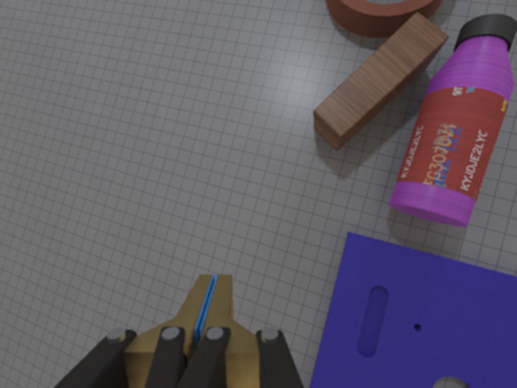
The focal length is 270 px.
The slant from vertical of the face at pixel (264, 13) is 90 degrees.
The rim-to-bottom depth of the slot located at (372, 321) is 0.005 metres.
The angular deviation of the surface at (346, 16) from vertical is 0 degrees.
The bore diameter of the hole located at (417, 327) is 0.005 metres.
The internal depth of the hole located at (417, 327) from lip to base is 0.008 metres.
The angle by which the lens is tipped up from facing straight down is 13 degrees.
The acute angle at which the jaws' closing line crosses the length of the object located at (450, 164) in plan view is 70 degrees.
